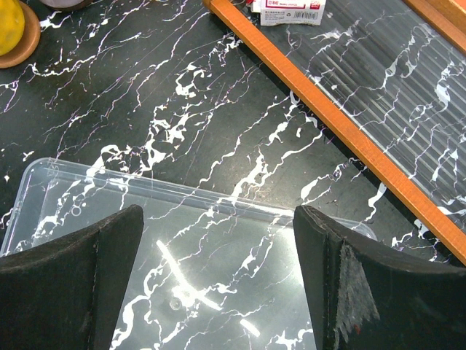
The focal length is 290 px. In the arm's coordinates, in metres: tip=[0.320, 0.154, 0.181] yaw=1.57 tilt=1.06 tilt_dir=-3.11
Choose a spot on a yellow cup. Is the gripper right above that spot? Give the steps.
Yellow cup: pixel (12, 16)
Where the gripper would land: (231, 220)
Gap right in the image ≈ -0.239 m
Gap up in the image ≈ 0.221 m
Image right, in the arm's axes = (cos(yaw), sin(yaw)) = (cos(1.57), sin(1.57)) = (0.001, 1.000)
Image up, in the arm's axes = (-sin(yaw), cos(yaw)) = (-1.000, 0.001)
Move = gap right × image right + gap up × image up = -0.239 × (0.001, 1.000) + 0.221 × (-1.000, 0.001) = (-0.221, -0.239) m
Target = tip + move = (0.320, 0.154) + (-0.221, -0.239) = (0.099, -0.085) m
Length of the move = √((-0.221)² + (-0.239)²) = 0.326 m
Lined up (within 0.02 m)? 0.326 ≥ 0.02, so no
